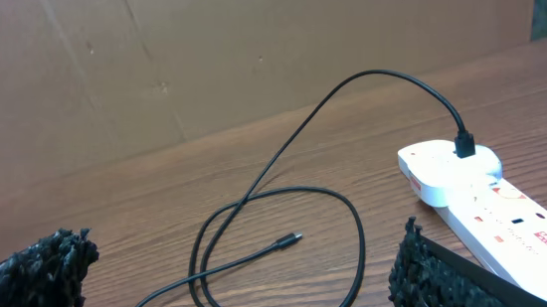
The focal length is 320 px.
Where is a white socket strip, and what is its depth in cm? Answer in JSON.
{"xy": [506, 229], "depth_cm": 24.7}
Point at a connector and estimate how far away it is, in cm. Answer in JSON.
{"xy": [463, 140], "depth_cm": 27.6}
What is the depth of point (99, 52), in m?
0.596
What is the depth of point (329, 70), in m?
0.608
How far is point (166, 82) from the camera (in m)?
0.620
